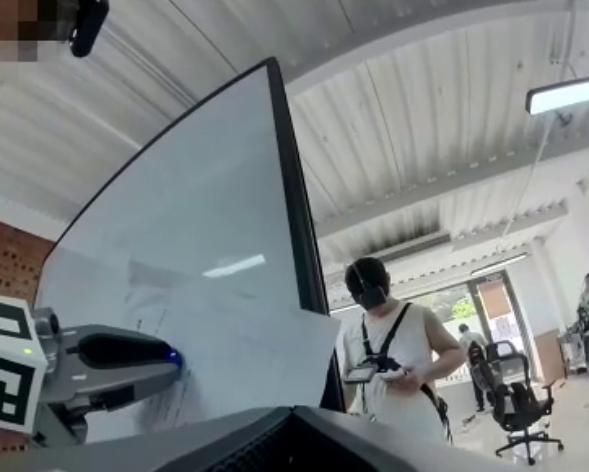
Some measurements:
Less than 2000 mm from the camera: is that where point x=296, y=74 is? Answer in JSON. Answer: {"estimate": true}
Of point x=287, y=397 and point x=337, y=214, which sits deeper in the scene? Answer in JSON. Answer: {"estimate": "point x=337, y=214"}
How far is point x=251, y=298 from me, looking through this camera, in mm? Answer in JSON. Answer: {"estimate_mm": 210}
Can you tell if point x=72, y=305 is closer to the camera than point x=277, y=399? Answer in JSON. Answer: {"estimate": false}
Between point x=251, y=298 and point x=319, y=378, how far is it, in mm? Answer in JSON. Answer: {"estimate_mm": 93}
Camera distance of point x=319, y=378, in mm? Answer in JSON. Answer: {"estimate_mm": 149}
